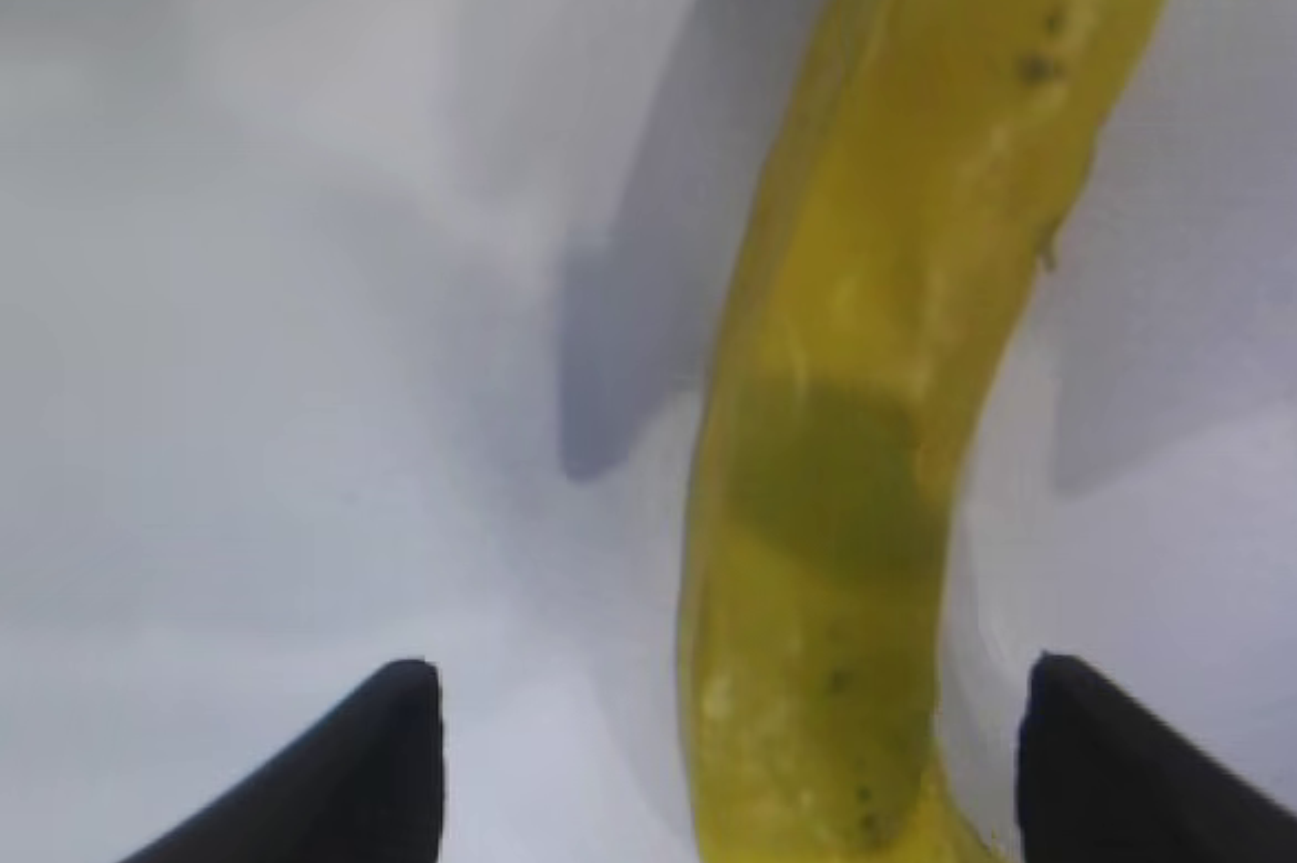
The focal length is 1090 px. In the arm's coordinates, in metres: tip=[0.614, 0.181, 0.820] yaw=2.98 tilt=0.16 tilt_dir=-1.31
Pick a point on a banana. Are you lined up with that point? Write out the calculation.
Banana: at (961, 85)
Where the gripper would land: (732, 715)
Gap right in the picture ≈ 0.022 m
Gap up in the picture ≈ 0.068 m
Picture right, in the arm's axes = (cos(yaw), sin(yaw)) = (cos(2.98), sin(2.98)) = (-0.987, 0.161)
Picture up, in the arm's axes = (-sin(yaw), cos(yaw)) = (-0.161, -0.987)
Move = gap right × picture right + gap up × picture up = 0.022 × (-0.987, 0.161) + 0.068 × (-0.161, -0.987) = (-0.033, -0.064) m
Target = tip + move = (0.614, 0.181) + (-0.033, -0.064) = (0.581, 0.117) m
Distance to move = √((-0.033)² + (-0.064)²) = 0.072 m
Lined up (within 0.02 m)? 0.072 ≥ 0.02, so no
